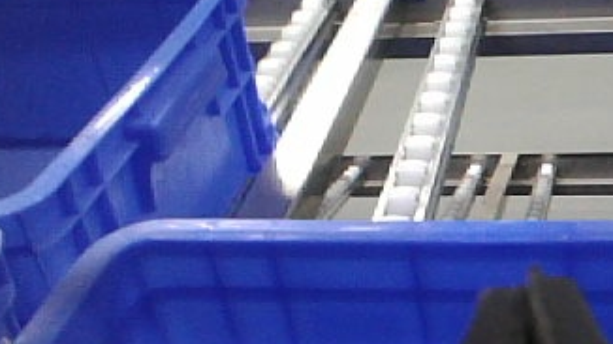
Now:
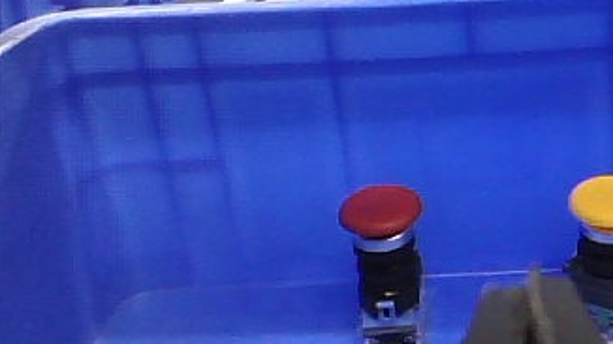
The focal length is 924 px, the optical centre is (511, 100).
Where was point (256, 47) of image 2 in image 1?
[338, 273]
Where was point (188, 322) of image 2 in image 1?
out of view
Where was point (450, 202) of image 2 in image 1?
out of view
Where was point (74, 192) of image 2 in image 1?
out of view
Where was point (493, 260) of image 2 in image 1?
out of view
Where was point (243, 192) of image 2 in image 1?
out of view
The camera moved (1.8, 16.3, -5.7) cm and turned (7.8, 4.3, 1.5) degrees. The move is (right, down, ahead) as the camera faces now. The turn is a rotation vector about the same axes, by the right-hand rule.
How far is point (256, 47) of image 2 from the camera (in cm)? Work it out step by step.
In image 1: (338, 273)
Lens distortion: small
Without the rotation = (338, 273) rotated by (-7.8, -4.3, -1.5) degrees = (264, 418)
Disparity in y = 418 − 47 = 371 px
Pixels from centre = 418 − 100 = 318 px
Depth = (focal length × move down − pixels from centre × move ahead) ÷ disparity = (924 × 16.3 − 318 × (-5.7)) ÷ 371 = (15061.2 − (-1812.6)) ÷ 371 = 16873.8 ÷ 371 = 45.5 cm
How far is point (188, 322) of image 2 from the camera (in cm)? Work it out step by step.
In image 1: out of view, so can't triangulate
Estimated depth ≈ 48.5 cm
